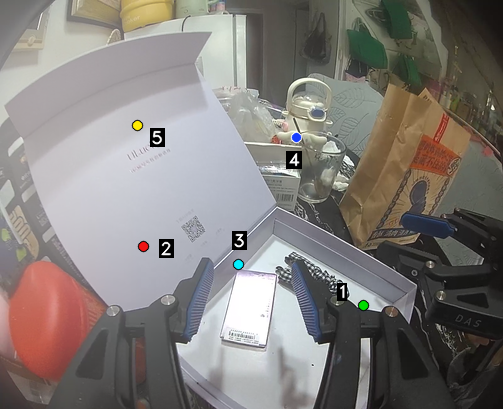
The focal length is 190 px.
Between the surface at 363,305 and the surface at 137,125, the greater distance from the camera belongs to the surface at 363,305.
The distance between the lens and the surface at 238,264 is 9 inches.
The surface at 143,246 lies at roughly 6 inches from the camera.
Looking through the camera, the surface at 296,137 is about 12 inches away.
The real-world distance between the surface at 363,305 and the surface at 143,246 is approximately 10 inches.
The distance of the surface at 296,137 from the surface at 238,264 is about 9 inches.
